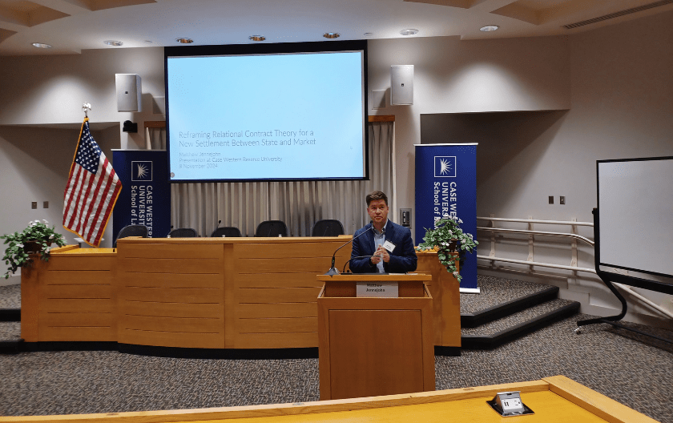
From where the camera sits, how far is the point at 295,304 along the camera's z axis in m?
3.96

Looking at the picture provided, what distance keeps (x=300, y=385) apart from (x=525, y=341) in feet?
8.01

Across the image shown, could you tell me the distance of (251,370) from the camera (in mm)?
3725

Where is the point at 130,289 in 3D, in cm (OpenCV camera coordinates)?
(-192, 73, 408)

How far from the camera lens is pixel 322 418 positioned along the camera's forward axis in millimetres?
1319

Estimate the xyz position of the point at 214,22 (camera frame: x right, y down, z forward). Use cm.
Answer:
(-142, -219, 508)

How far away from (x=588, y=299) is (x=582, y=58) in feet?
9.99

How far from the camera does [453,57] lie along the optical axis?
234 inches

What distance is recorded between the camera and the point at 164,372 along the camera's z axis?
12.1 ft

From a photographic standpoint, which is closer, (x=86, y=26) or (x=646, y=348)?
(x=646, y=348)

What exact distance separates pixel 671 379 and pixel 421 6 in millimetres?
4156

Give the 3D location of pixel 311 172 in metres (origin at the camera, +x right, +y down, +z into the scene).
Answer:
(-0.33, -0.51, 5.70)

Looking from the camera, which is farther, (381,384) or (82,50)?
(82,50)

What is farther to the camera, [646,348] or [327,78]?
[327,78]

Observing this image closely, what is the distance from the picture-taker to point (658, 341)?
4406 millimetres

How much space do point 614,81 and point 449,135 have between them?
2.59 meters

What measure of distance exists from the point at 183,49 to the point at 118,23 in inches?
34.0

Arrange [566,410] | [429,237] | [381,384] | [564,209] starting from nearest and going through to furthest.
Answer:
[566,410]
[381,384]
[429,237]
[564,209]

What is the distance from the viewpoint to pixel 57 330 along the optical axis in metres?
4.23

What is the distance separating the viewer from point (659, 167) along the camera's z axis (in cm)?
411

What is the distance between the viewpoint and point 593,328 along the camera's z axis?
4.84m

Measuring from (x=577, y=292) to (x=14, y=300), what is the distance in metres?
7.12

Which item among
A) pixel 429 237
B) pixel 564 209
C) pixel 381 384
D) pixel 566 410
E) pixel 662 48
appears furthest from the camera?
pixel 564 209
